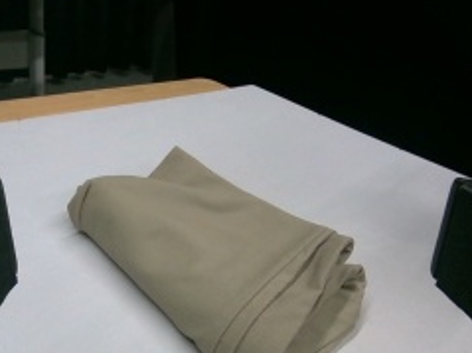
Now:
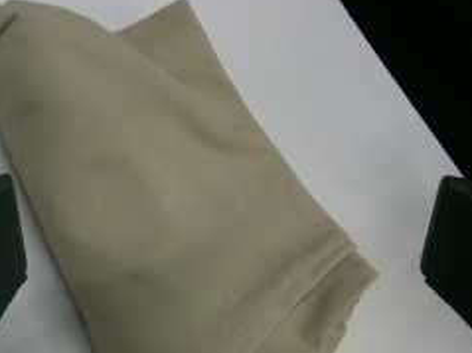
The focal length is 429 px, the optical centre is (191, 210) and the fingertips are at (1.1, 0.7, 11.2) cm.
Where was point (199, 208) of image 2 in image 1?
[217, 240]
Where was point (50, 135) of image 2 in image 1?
[123, 231]
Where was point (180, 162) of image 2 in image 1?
[199, 223]
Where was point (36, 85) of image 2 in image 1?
[110, 210]
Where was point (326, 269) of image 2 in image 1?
[313, 247]
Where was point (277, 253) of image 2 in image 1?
[276, 249]
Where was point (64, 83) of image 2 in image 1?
[123, 204]
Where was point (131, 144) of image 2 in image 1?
[166, 221]
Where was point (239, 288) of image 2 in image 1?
[254, 270]
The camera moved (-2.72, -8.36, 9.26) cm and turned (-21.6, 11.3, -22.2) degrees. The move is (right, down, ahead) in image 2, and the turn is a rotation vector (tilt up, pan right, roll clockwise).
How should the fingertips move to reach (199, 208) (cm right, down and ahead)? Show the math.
Same point in image 1: (217, 240)
Lens distortion: small
Corrected for the turn = (217, 240) rotated by (21.6, -11.3, 22.2) degrees = (151, 68)
Shift in y = 68 - 208 = -140 px
Pixels from centre = 68 - 210 = -142 px
Depth = (focal length × move down - pixels from centre × move ahead) / shift = (429 × (-8.36) - (-142) × 9.26) / (-140) = (-3586.44 - (-1314.92)) / (-140) = -2271.52 / (-140) = 16.2 cm
Right of the camera = (x - centre x) × depth / focal length = (199 - 191) × 16.2 / 429 = 0.3 cm
Down from the camera = (y - centre y) × depth / focal length = (208 - 210) × 16.2 / 429 = -0.1 cm
Offset = (right, down, depth) - fingertips = (0.3, -0.1, 16.2) - (1.1, 0.7, 11.2) = (-0.8, -0.8, 5.0) cm
If I closed now, would that point be between the fingertips? no
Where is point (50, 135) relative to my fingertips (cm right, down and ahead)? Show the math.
Same point in image 1: (123, 231)
Lens distortion: small
Corrected for the turn = (123, 231) rotated by (21.6, -11.3, 22.2) degrees = (56, 15)
Shift in y = 15 - 135 = -120 px
Pixels from centre = 15 - 210 = -195 px
Depth = (focal length × move down - pixels from centre × move ahead) / shift = (429 × (-8.36) - (-195) × 9.26) / (-120) = (-3586.44 - (-1805.7)) / (-120) = -1780.74 / (-120) = 14.8 cm
Right of the camera = (x - centre x) × depth / focal length = (50 - 191) × 14.8 / 429 = -4.9 cm
Down from the camera = (y - centre y) × depth / focal length = (135 - 210) × 14.8 / 429 = -2.6 cm
Offset = (right, down, depth) - fingertips = (-4.9, -2.6, 14.8) - (1.1, 0.7, 11.2) = (-6.0, -3.3, 3.6) cm
If I closed now, would that point be between the fingertips? no
